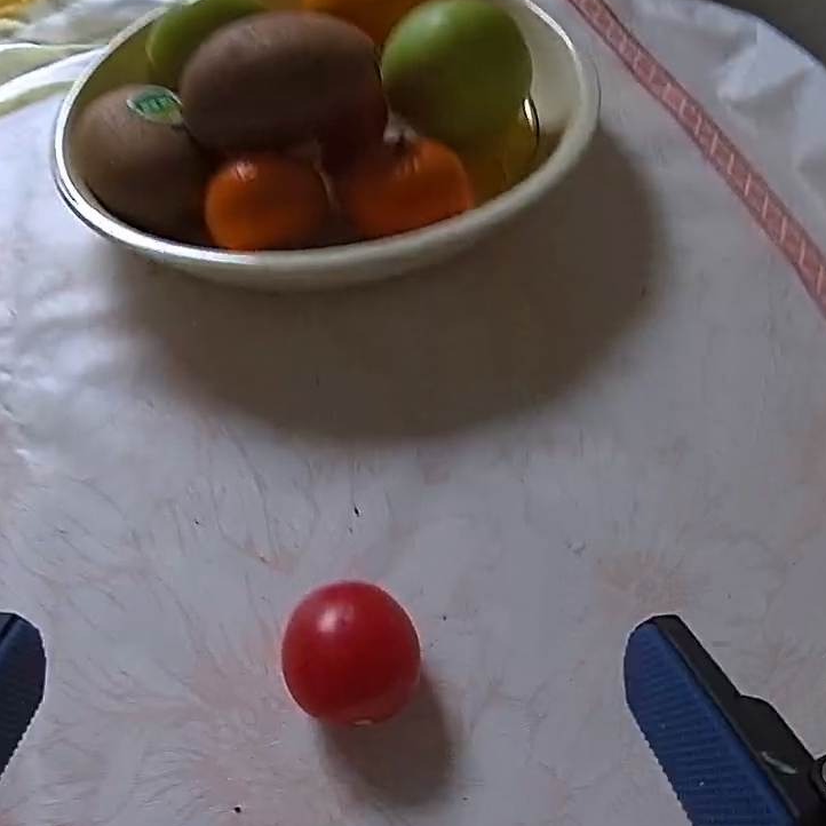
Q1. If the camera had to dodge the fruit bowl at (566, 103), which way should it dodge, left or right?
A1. Left

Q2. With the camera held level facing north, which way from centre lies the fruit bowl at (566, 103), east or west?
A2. East

